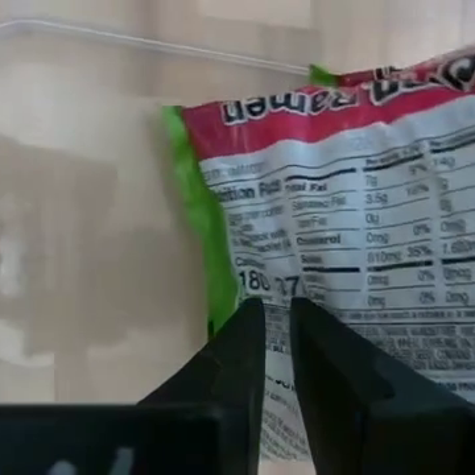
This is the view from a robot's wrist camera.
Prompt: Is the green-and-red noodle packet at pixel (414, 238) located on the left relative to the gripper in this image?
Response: No.

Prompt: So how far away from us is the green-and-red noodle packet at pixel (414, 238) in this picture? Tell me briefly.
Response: Measured from the camera, the green-and-red noodle packet at pixel (414, 238) is 95 millimeters away.

